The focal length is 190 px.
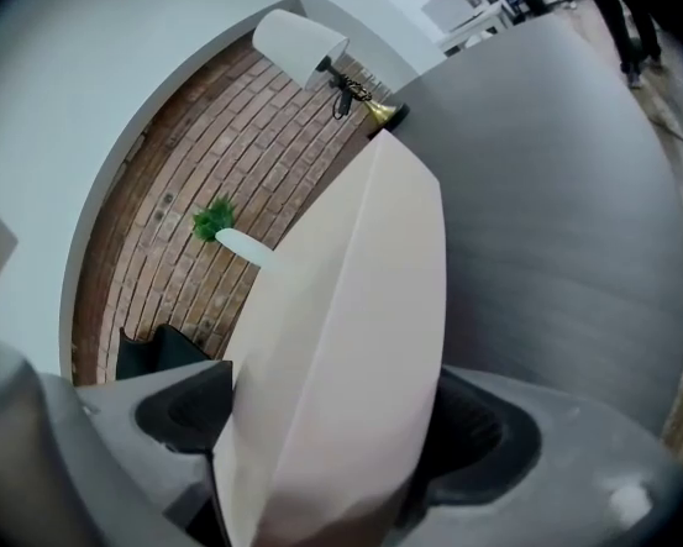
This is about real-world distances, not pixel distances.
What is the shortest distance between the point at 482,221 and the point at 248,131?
80.7 cm

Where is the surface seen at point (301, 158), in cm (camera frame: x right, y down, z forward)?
(-15.4, -46.8, 67.3)

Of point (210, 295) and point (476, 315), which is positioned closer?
point (476, 315)

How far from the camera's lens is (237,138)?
54.7 centimetres

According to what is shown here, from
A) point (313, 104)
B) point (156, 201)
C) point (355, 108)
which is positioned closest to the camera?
point (156, 201)

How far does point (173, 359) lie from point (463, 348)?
831mm

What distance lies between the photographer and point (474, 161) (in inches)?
5.88

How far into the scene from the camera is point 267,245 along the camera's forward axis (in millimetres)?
694

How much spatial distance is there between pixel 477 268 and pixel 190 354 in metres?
0.786

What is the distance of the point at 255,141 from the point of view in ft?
1.897

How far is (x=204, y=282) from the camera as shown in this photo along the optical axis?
24.05 inches

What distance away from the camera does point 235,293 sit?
0.673m

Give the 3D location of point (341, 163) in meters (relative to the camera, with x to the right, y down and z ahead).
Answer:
(0.005, -0.370, 0.575)

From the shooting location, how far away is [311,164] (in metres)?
0.696

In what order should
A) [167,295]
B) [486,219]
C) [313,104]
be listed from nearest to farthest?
[486,219] → [167,295] → [313,104]

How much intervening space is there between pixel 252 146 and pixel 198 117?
25.1 cm

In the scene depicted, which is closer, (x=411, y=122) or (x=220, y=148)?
(x=411, y=122)

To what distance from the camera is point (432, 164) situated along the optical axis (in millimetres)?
199

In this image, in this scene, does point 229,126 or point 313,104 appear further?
point 313,104

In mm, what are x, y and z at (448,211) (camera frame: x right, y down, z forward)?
(96, -54, 152)

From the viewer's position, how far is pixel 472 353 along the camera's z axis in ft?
0.300

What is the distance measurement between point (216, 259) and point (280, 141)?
0.531m

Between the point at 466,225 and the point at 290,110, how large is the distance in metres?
0.841
